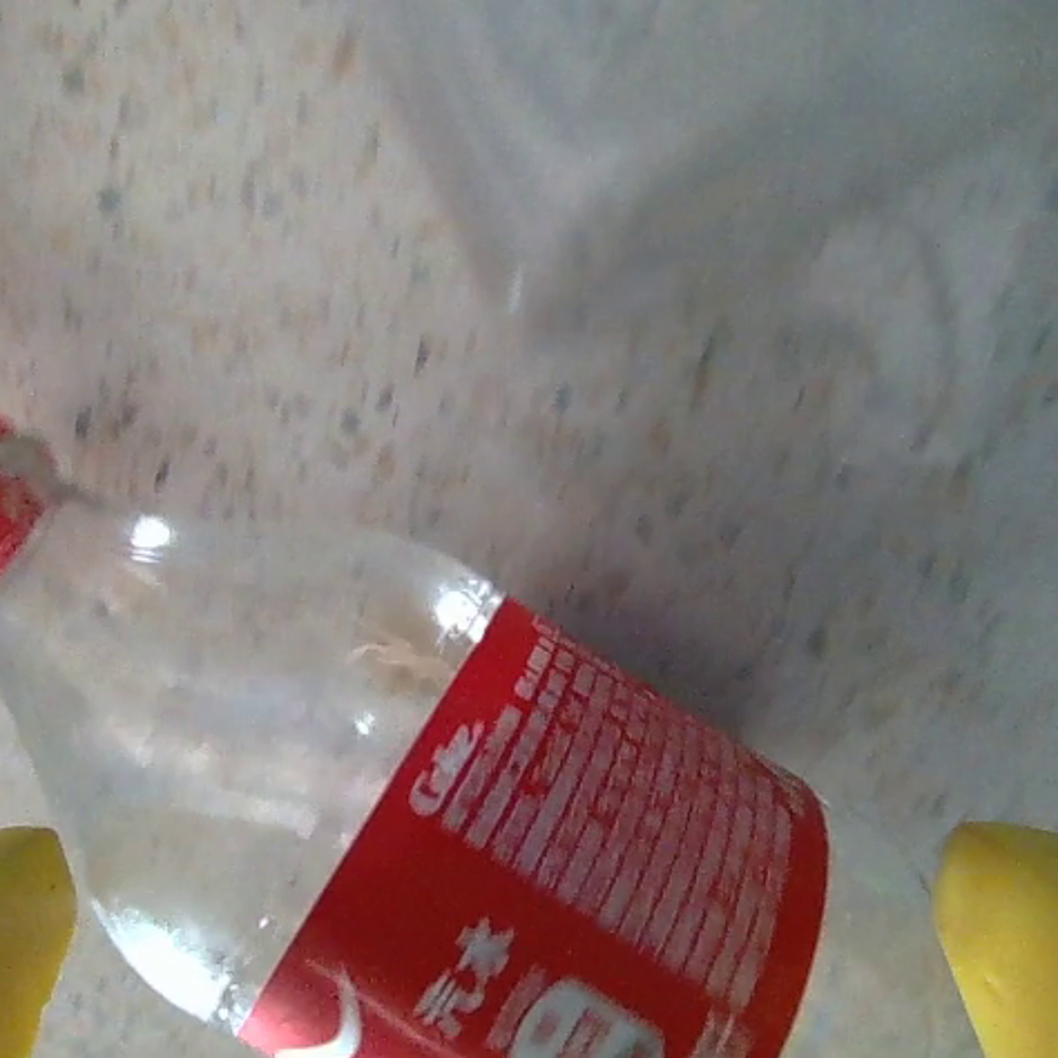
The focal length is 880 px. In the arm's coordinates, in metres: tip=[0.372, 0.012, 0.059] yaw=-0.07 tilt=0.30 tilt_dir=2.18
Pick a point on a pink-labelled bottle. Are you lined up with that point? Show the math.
Pink-labelled bottle: at (382, 826)
Going straight down, the gripper lands at: (500, 869)
Error right in the picture ≈ -0.010 m
Error up in the picture ≈ 0.009 m
Picture right, in the arm's axes = (cos(yaw), sin(yaw)) = (cos(-0.07), sin(-0.07)) = (0.998, -0.070)
Picture up, in the arm's axes = (-sin(yaw), cos(yaw)) = (0.070, 0.998)
Move = error right * picture right + error up * picture up = -0.010 * (0.998, -0.070) + 0.009 * (0.070, 0.998) = (-0.009, 0.010) m
Target = tip + move = (0.372, 0.012) + (-0.009, 0.010) = (0.363, 0.022) m
Distance to move = sqrt((-0.009)^2 + 0.010^2) = 0.013 m
Lined up (within 0.02 m)? 0.013 < 0.02, so yes
